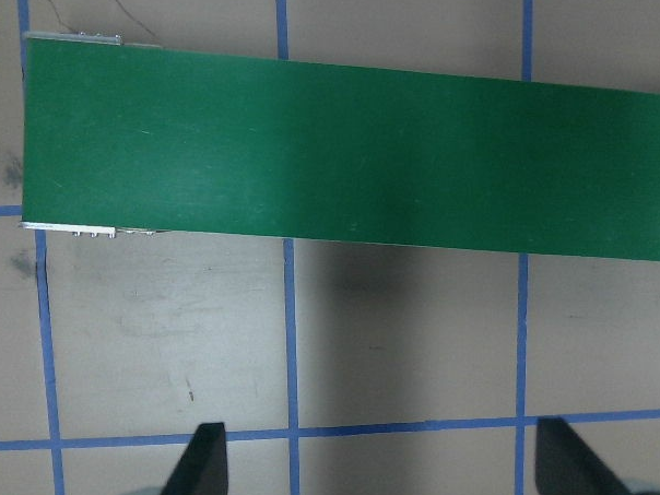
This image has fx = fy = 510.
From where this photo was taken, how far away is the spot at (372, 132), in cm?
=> about 43.8 centimeters
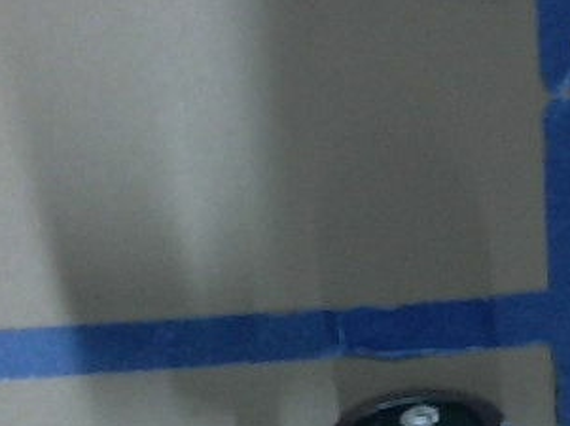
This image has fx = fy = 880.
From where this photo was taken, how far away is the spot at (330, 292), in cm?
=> about 15.8 centimeters
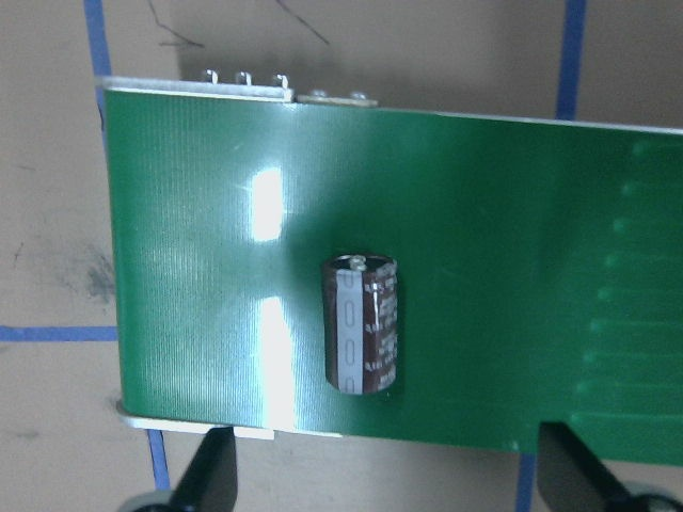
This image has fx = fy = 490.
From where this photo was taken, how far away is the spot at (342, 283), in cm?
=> about 19.7 centimeters
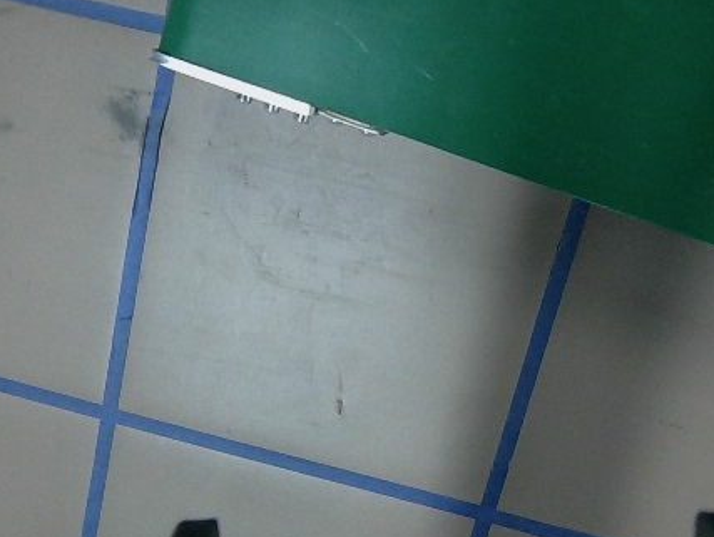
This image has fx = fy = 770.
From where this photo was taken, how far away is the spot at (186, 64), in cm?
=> about 36.0 centimeters
